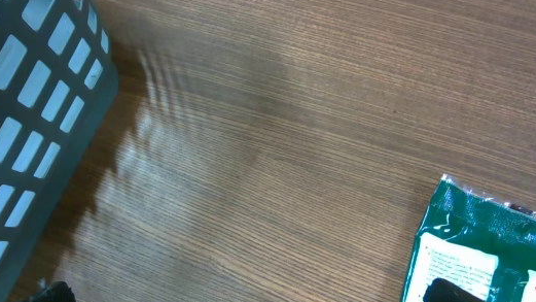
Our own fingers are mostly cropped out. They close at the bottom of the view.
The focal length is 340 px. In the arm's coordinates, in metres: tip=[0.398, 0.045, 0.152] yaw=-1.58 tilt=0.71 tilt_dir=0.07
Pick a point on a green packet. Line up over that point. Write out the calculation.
Green packet: pixel (491, 246)
Spot straight below the gripper: (264, 281)
Gap right in the image ≈ 0.162 m
Gap up in the image ≈ 0.025 m
Image right, in the arm's axes = (cos(yaw), sin(yaw)) = (cos(-1.58), sin(-1.58)) = (-0.009, -1.000)
Image up, in the arm's axes = (-sin(yaw), cos(yaw)) = (1.000, -0.009)
Move = gap right × image right + gap up × image up = 0.162 × (-0.009, -1.000) + 0.025 × (1.000, -0.009) = (0.024, -0.162) m
Target = tip + move = (0.398, 0.045) + (0.024, -0.162) = (0.422, -0.117) m
Distance to move = √(0.024² + (-0.162)²) = 0.164 m
Lined up before moving (within 0.02 m)? 0.164 ≥ 0.02, so no
